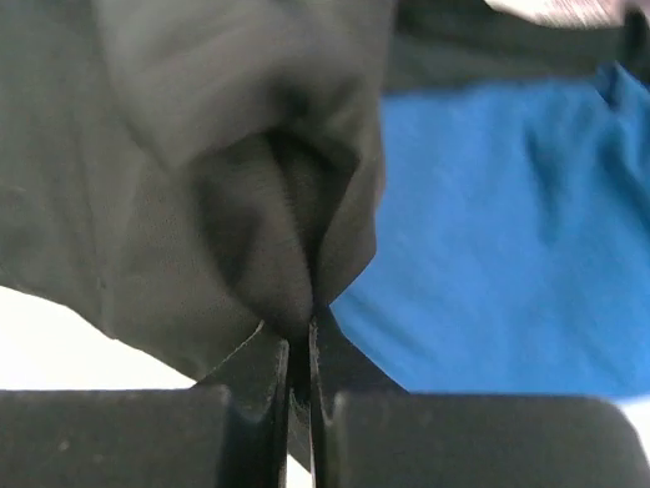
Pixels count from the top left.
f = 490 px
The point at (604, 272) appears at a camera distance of 11.6 in.
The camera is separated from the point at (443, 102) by 9.7 in.
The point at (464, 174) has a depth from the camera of 10.2 in.
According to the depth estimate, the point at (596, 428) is 1.3 in from the camera.
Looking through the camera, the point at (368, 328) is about 10.5 in away.
